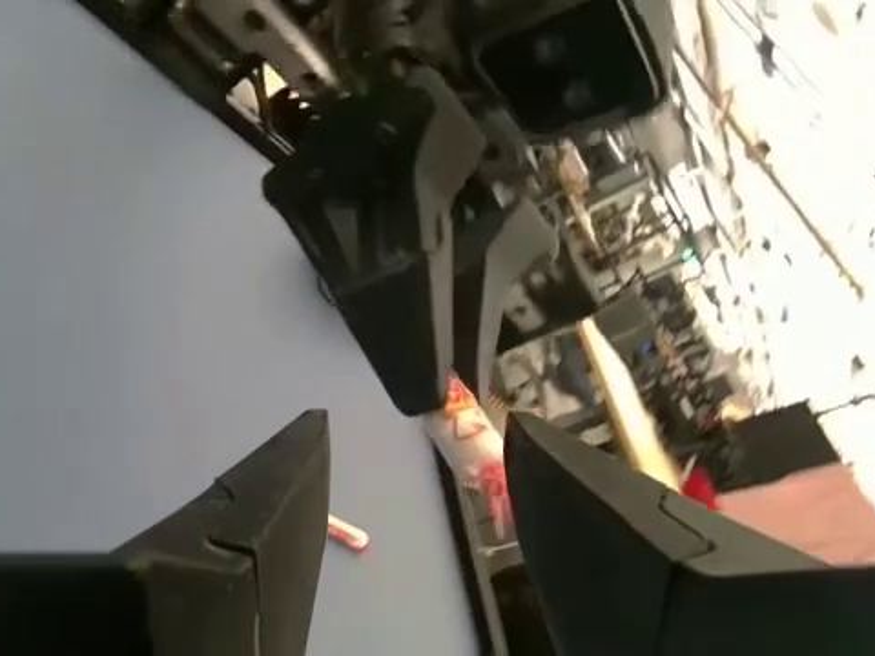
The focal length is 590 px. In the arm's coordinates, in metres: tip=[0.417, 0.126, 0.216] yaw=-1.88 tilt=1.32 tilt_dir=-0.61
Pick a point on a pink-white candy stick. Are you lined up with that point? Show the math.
Pink-white candy stick: at (347, 534)
Spot straight below the gripper: left of the image
Offset right in the image ≈ 0.237 m
Offset up in the image ≈ 0.153 m
Image right, in the arm's axes = (cos(yaw), sin(yaw)) = (cos(-1.88), sin(-1.88)) = (-0.304, -0.953)
Image up, in the arm's axes = (-sin(yaw), cos(yaw)) = (0.953, -0.304)
Move = offset right · image right + offset up · image up = 0.237 · (-0.304, -0.953) + 0.153 · (0.953, -0.304) = (0.074, -0.272) m
Target = tip + move = (0.417, 0.126) + (0.074, -0.272) = (0.491, -0.146) m
Distance to move = √(0.074² + (-0.272)²) = 0.282 m
Lined up (within 0.02 m)? 0.282 ≥ 0.02, so no
